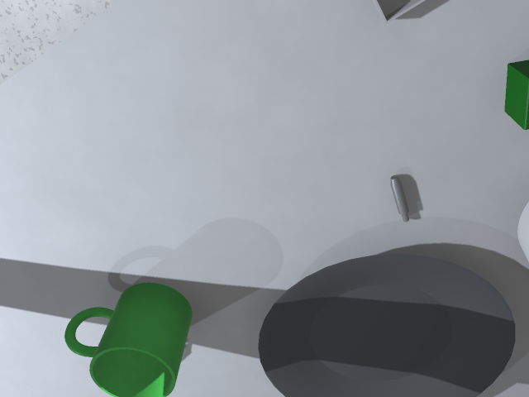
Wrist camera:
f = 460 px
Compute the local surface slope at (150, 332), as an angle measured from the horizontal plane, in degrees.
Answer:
approx. 90°
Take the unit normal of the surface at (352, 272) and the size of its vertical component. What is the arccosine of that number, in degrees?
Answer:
approx. 24°
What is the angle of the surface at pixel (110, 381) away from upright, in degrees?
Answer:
approx. 0°
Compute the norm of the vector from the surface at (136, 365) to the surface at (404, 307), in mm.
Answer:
approx. 291 millimeters
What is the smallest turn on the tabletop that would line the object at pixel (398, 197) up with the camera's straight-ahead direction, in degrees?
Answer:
approx. 27°
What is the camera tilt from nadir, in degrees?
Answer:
approx. 32°
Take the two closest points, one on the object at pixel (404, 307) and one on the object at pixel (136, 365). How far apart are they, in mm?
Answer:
approx. 76 millimeters
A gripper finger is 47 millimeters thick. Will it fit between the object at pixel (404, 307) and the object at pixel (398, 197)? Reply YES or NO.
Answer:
NO
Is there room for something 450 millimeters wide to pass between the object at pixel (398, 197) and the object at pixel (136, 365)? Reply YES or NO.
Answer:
NO
